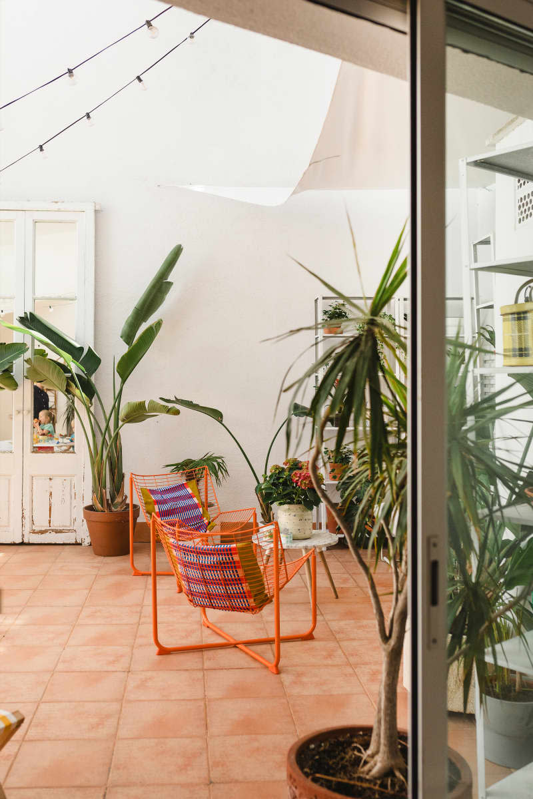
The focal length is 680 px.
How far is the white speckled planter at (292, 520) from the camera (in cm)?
405.1
